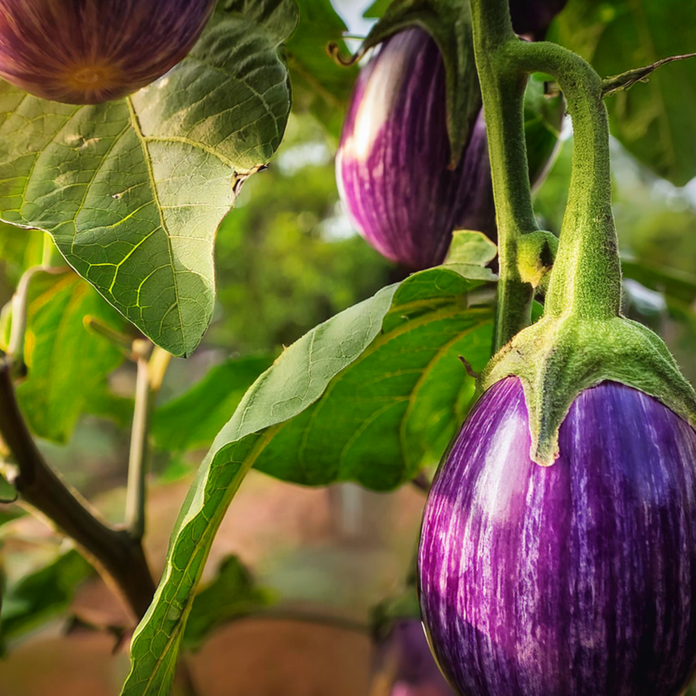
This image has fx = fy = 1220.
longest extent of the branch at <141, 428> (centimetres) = 8.1
